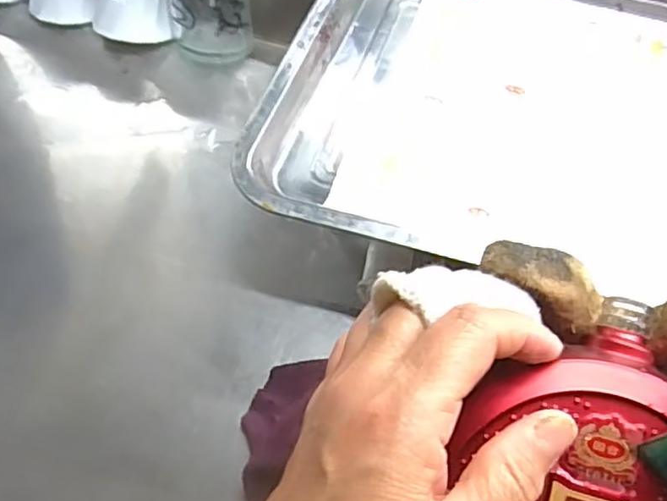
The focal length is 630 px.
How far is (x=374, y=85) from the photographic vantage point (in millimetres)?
428

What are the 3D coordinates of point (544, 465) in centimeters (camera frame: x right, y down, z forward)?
(6.6, 6.8, 18.6)

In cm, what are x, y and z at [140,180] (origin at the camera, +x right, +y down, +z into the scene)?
(-17.8, -6.3, 66.0)

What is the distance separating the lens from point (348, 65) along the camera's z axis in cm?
43.7

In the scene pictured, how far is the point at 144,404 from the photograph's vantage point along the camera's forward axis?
372 millimetres

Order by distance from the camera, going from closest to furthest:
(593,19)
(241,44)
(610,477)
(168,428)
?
(610,477) → (168,428) → (593,19) → (241,44)

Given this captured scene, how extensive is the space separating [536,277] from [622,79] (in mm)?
251

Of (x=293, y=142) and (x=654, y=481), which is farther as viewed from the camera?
(x=293, y=142)

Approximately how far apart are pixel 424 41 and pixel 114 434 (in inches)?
12.43

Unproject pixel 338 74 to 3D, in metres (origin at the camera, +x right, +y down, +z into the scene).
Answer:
(0.006, -0.113, 0.432)

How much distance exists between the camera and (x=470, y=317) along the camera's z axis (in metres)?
0.195

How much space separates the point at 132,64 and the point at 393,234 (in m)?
0.303

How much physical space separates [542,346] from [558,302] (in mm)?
43

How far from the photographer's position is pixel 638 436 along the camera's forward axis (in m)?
0.203

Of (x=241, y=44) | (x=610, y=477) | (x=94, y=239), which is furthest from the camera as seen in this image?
(x=94, y=239)

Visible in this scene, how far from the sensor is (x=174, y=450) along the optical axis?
36.3cm

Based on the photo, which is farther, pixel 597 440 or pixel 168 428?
pixel 168 428

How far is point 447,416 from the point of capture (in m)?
0.182

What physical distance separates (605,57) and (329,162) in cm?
21.1

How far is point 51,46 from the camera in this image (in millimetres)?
588

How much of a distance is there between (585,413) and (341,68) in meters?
0.297

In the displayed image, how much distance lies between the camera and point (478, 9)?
18.01 inches
